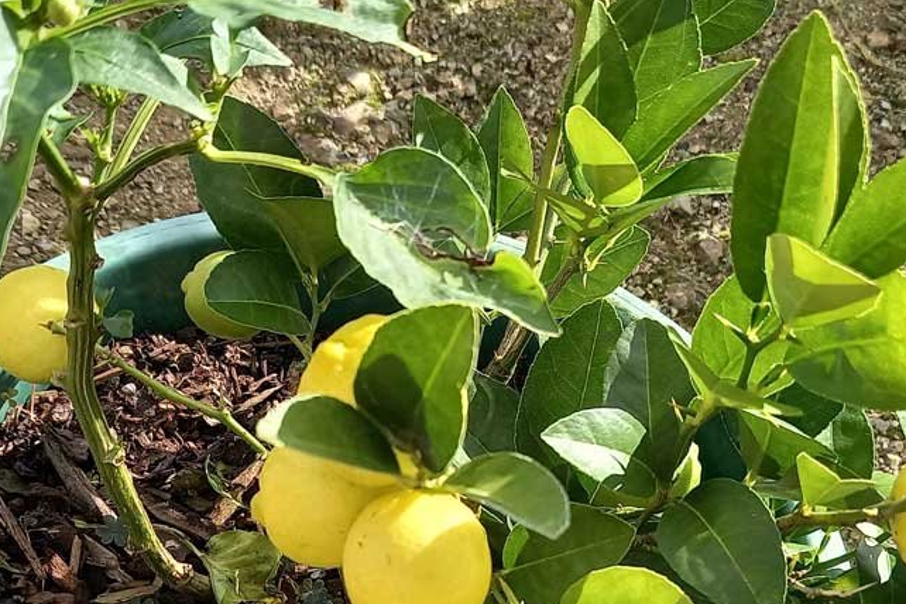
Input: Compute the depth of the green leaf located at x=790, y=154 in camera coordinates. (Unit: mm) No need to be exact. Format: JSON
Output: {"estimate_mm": 533}
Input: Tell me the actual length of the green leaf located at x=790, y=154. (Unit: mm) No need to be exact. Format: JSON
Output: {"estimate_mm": 89}
